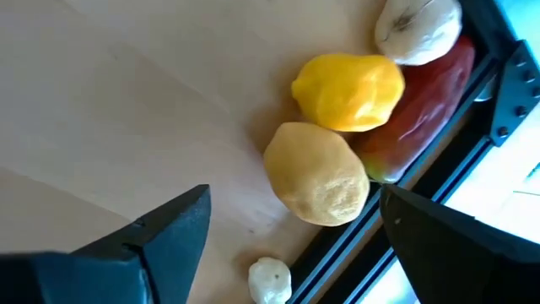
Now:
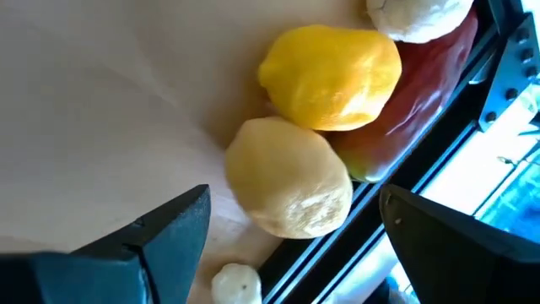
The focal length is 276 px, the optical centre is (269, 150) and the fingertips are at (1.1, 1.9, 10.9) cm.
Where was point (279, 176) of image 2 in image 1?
[307, 163]
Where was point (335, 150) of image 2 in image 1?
[353, 150]
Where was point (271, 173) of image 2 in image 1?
[300, 161]
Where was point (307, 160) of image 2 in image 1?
[329, 152]
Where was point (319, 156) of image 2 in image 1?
[338, 150]
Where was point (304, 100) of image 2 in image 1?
[325, 106]
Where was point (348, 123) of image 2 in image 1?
[361, 125]
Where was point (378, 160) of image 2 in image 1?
[392, 162]
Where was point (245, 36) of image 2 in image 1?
[283, 62]
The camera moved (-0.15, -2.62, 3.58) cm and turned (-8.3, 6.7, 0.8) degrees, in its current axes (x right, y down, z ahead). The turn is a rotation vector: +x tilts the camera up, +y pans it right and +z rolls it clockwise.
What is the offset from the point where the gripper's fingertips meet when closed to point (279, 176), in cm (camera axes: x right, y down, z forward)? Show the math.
In image 1: (307, 163)
Lens distortion: small
Without the rotation = (307, 163) rotated by (8.3, -6.7, -0.8) degrees = (274, 123)
Parallax in y = 123 - 176 = -53 px
Pixels from centre = 123 - 150 = -27 px
Depth = (focal length * move down - pixels from centre * move ahead) / parallax = (276 * (-2.62) - (-27) * 3.58) / (-53) = (-723.12 - (-96.66)) / (-53) = -626.46 / (-53) = 11.8 cm
Right of the camera = (x - centre x) * depth / focal length = (279 - 269) * 11.8 / 276 = 0.4 cm
Down from the camera = (y - centre y) * depth / focal length = (176 - 150) * 11.8 / 276 = 1.1 cm
Offset = (right, down, depth) - fingertips = (0.4, 1.1, 11.8) - (1.1, 1.9, 10.9) = (-0.7, -0.8, 0.9) cm
Between the fingers? maybe
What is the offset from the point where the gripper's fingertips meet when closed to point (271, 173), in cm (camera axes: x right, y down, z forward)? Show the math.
In image 1: (300, 161)
Lens distortion: small
Without the rotation = (300, 161) rotated by (8.3, -6.7, -0.8) degrees = (267, 121)
Parallax in y = 121 - 173 = -52 px
Pixels from centre = 121 - 150 = -29 px
Depth = (focal length * move down - pixels from centre * move ahead) / parallax = (276 * (-2.62) - (-29) * 3.58) / (-52) = (-723.12 - (-103.82)) / (-52) = -619.3 / (-52) = 11.9 cm
Right of the camera = (x - centre x) * depth / focal length = (271 - 269) * 11.9 / 276 = 0.1 cm
Down from the camera = (y - centre y) * depth / focal length = (173 - 150) * 11.9 / 276 = 1.0 cm
Offset = (right, down, depth) - fingertips = (0.1, 1.0, 11.9) - (1.1, 1.9, 10.9) = (-1.0, -0.9, 1.0) cm
Between the fingers? maybe
